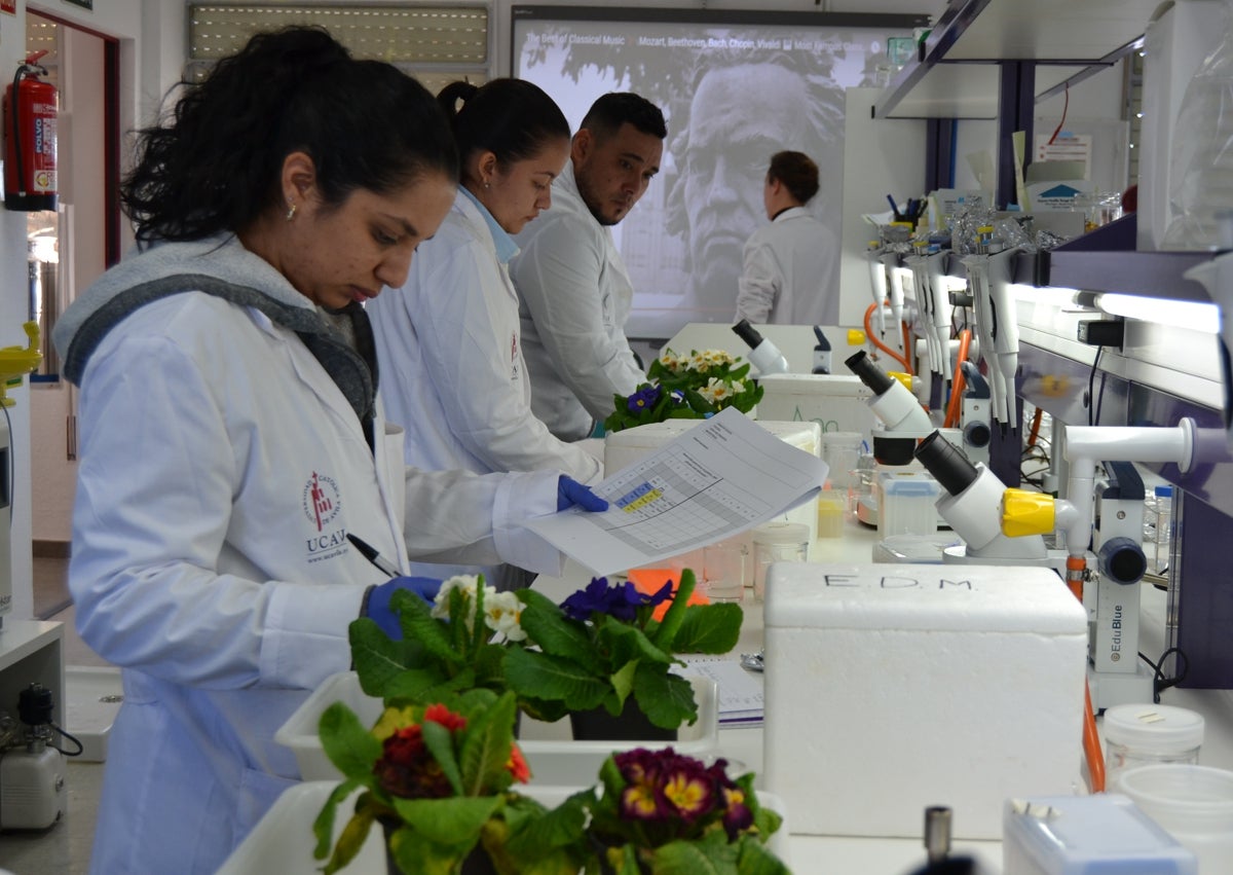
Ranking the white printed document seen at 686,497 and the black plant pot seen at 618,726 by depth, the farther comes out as the white printed document.
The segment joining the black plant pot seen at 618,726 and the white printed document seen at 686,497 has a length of 21.4 inches.
